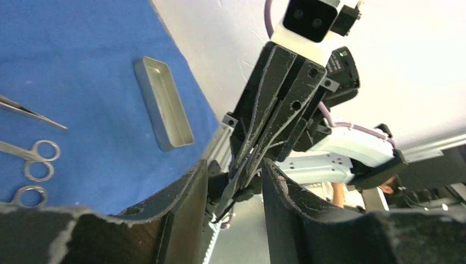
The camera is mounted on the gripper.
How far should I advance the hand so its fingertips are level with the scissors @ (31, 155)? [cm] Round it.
7 cm
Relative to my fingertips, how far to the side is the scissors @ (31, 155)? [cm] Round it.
Left: 23 cm
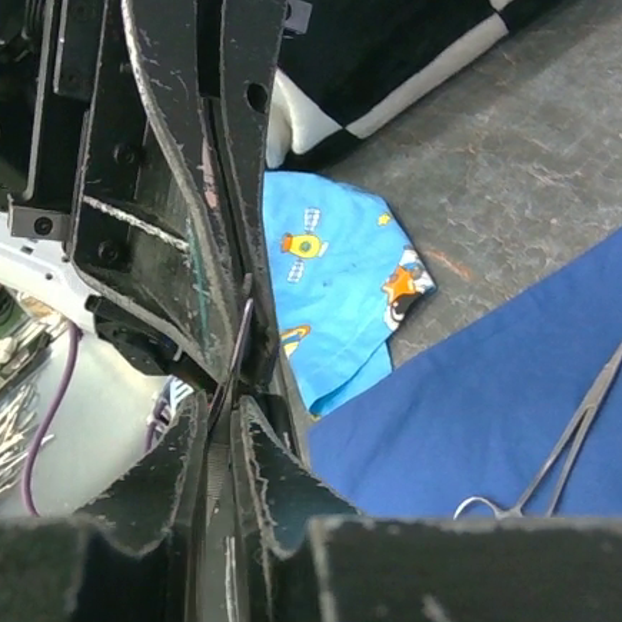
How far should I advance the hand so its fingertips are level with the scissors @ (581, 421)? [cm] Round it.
9 cm
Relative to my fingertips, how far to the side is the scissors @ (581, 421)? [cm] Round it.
Right: 19 cm
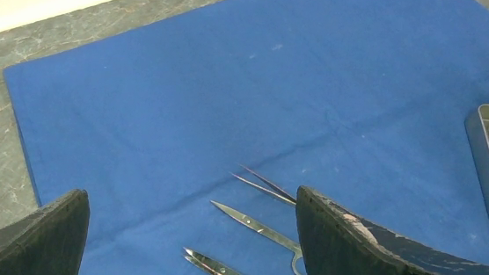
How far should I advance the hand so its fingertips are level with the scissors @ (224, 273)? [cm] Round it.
7 cm
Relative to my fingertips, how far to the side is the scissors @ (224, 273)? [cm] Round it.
Right: 3 cm
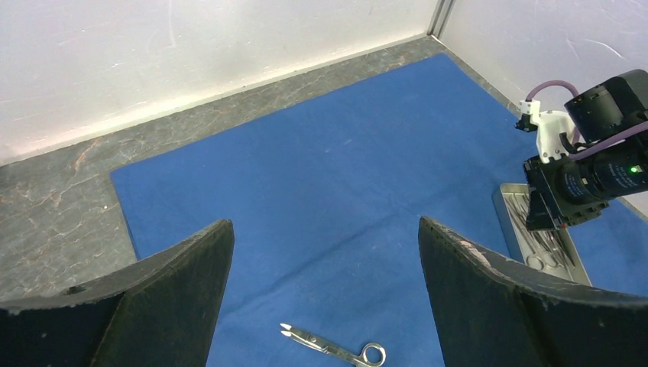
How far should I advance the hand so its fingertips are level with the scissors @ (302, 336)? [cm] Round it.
4 cm
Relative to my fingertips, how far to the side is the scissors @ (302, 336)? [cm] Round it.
Left: 3 cm
